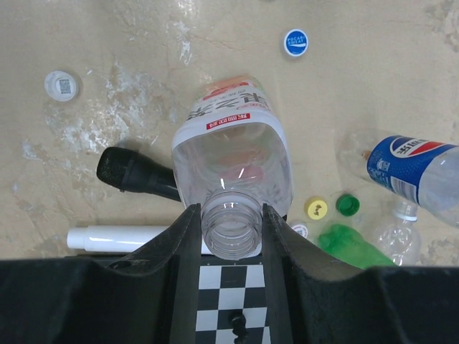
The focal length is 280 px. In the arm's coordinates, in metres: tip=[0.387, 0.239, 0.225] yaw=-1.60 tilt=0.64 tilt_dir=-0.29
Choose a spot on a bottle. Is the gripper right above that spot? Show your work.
Bottle: at (232, 159)
Going straight down, the gripper lands at: (232, 210)
Offset right in the picture ~ 0.002 m
Offset up in the picture ~ 0.023 m
Picture right, in the arm's axes = (cos(yaw), sin(yaw)) = (cos(-1.60), sin(-1.60)) = (-0.029, -1.000)
Picture up, in the arm's axes = (-sin(yaw), cos(yaw)) = (1.000, -0.029)
Move = offset right * picture right + offset up * picture up = 0.002 * (-0.029, -1.000) + 0.023 * (1.000, -0.029) = (0.023, -0.003) m
Goal = tip + move = (0.387, 0.239) + (0.023, -0.003) = (0.410, 0.236) m
Distance to move = sqrt(0.023**2 + (-0.003)**2) = 0.023 m
Lined up (within 0.02 m)? 0.023 >= 0.02, so no
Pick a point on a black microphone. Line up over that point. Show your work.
Black microphone: at (125, 168)
Going straight down, the gripper lands at: (232, 210)
Offset right in the picture ~ -0.085 m
Offset up in the picture ~ -0.012 m (as if seen from straight overhead; perspective puts the point's pixel above the landing spot)
Picture right, in the arm's axes = (cos(yaw), sin(yaw)) = (cos(-1.60), sin(-1.60)) = (-0.029, -1.000)
Picture up, in the arm's axes = (-sin(yaw), cos(yaw)) = (1.000, -0.029)
Move = offset right * picture right + offset up * picture up = -0.085 * (-0.029, -1.000) + (-0.012) * (1.000, -0.029) = (-0.010, 0.085) m
Goal = tip + move = (0.387, 0.239) + (-0.010, 0.085) = (0.377, 0.324) m
Distance to move = sqrt((-0.010)**2 + 0.085**2) = 0.086 m
Lined up before the move (within 0.02 m)? 0.086 >= 0.02, so no
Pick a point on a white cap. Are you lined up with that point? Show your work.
White cap: at (61, 86)
Going straight down, the gripper lands at: (232, 210)
Offset right in the picture ~ -0.152 m
Offset up in the picture ~ 0.073 m
Picture right, in the arm's axes = (cos(yaw), sin(yaw)) = (cos(-1.60), sin(-1.60)) = (-0.029, -1.000)
Picture up, in the arm's axes = (-sin(yaw), cos(yaw)) = (1.000, -0.029)
Move = offset right * picture right + offset up * picture up = -0.152 * (-0.029, -1.000) + 0.073 * (1.000, -0.029) = (0.077, 0.150) m
Goal = tip + move = (0.387, 0.239) + (0.077, 0.150) = (0.464, 0.389) m
Distance to move = sqrt(0.077**2 + 0.150**2) = 0.169 m
Lined up (within 0.02 m)? 0.169 >= 0.02, so no
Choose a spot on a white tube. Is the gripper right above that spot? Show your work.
White tube: at (113, 239)
Going straight down, the gripper lands at: (232, 210)
Offset right in the picture ~ -0.111 m
Offset up in the picture ~ -0.103 m
Picture right, in the arm's axes = (cos(yaw), sin(yaw)) = (cos(-1.60), sin(-1.60)) = (-0.029, -1.000)
Picture up, in the arm's axes = (-sin(yaw), cos(yaw)) = (1.000, -0.029)
Move = offset right * picture right + offset up * picture up = -0.111 * (-0.029, -1.000) + (-0.103) * (1.000, -0.029) = (-0.100, 0.114) m
Goal = tip + move = (0.387, 0.239) + (-0.100, 0.114) = (0.287, 0.353) m
Distance to move = sqrt((-0.100)**2 + 0.114**2) = 0.152 m
Lined up (within 0.02 m)? 0.152 >= 0.02, so no
